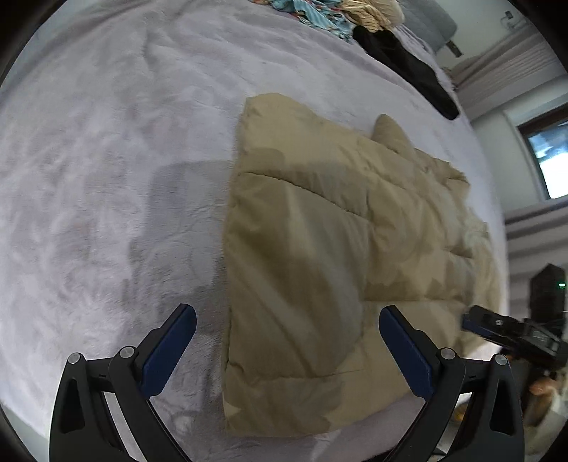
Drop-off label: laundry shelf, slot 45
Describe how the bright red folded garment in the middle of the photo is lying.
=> The garment in the middle is khaki brown rather than red, and it lies bunched in loose folds on the greyish cloth.
How far is the point at (138, 243) away from the spot at pixel (337, 267)? [centimetres] Just the number.
=> 14.6
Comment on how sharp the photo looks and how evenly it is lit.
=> The photo is fairly soft on detail, with mostly soft, even light and a bright patch at the right edge.
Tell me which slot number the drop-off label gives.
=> The label gives slot 45.
How far into the scene is the point at (410, 118), counting from the camera? [centimetres] Just the number.
=> 39.4
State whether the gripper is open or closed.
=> The gripper is open, with its two dark fingertips spread well apart.
